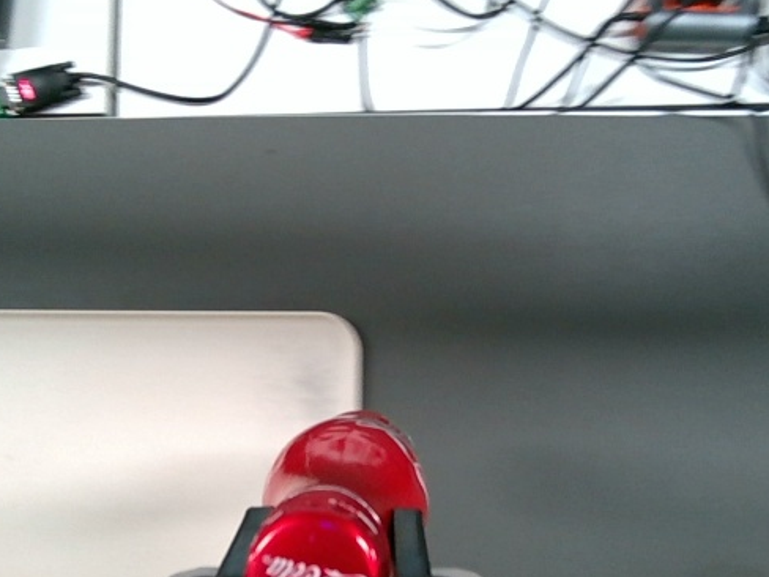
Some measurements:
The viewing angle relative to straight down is 9 deg.
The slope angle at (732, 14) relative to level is 13 deg.
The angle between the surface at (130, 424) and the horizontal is 1 deg.
